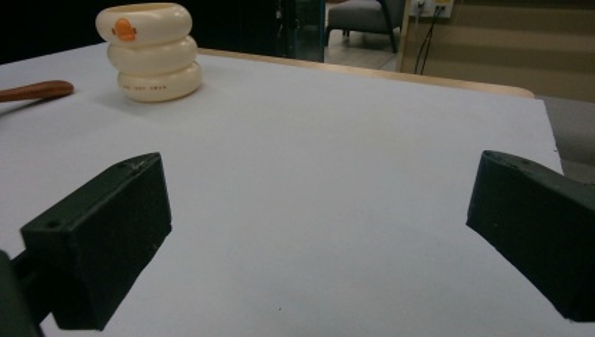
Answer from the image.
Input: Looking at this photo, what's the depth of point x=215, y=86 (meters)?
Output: 0.42 m
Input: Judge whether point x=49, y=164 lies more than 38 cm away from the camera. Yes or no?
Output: no
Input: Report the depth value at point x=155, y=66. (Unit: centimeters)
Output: 34 cm
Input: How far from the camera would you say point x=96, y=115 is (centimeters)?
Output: 34 cm
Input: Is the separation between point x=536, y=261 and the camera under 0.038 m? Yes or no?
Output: no
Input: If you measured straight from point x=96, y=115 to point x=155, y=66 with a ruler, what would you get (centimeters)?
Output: 9 cm
